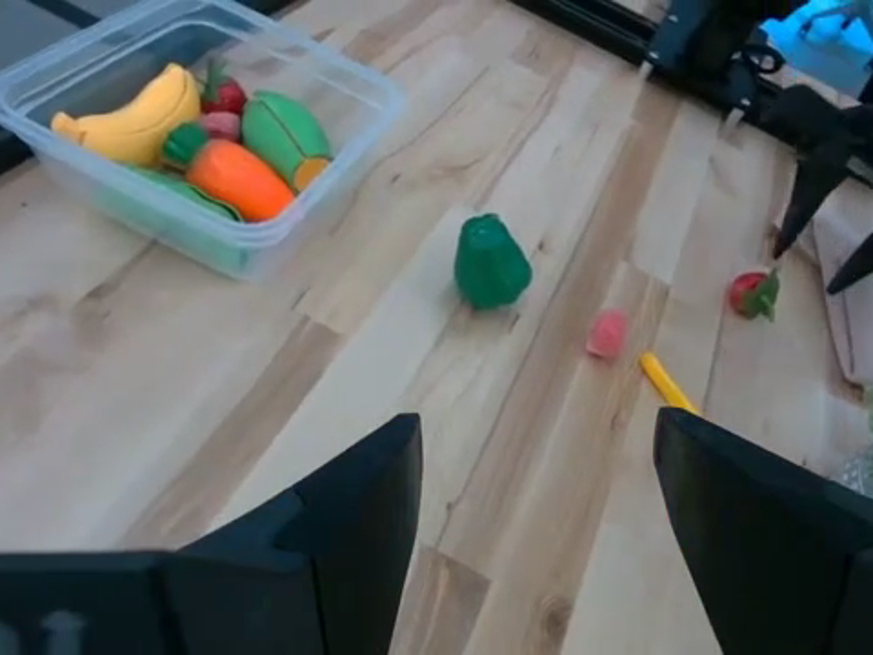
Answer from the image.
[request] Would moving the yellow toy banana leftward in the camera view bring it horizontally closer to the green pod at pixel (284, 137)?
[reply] No.
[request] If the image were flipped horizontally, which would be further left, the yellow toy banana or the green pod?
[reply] The green pod.
